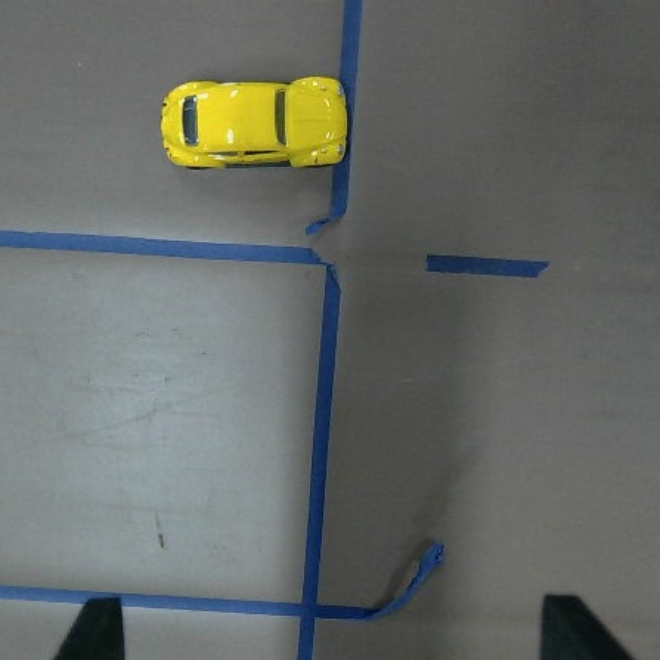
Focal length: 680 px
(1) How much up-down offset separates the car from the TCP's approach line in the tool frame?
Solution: Looks like 0.161 m up.
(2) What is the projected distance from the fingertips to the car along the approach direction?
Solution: About 0.231 m along the axis.
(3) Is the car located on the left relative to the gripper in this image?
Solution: Yes.
